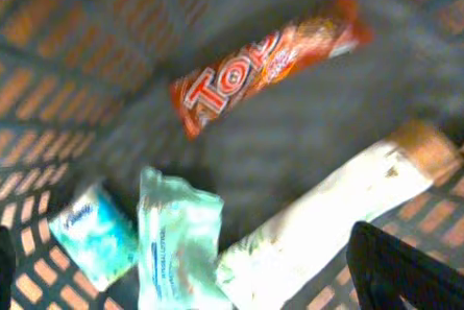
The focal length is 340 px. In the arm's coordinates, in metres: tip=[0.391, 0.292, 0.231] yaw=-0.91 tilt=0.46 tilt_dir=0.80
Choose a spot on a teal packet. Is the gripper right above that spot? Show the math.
Teal packet: pixel (178, 209)
Going straight down, the gripper lands at: (198, 160)
Error right in the image: about -0.014 m
Error up in the image: about -0.035 m
Image right, in the arm's axes = (cos(yaw), sin(yaw)) = (cos(-0.91), sin(-0.91)) = (0.614, -0.790)
Image up, in the arm's axes = (-sin(yaw), cos(yaw)) = (0.790, 0.614)
Move = error right * image right + error up * image up = -0.014 * (0.614, -0.790) + (-0.035) * (0.790, 0.614) = (-0.036, -0.010) m
Target = tip + move = (0.391, 0.292) + (-0.036, -0.010) = (0.355, 0.282) m
Distance to move = sqrt((-0.036)^2 + (-0.010)^2) = 0.037 m
Lined up (within 0.02 m)? 0.037 >= 0.02, so no
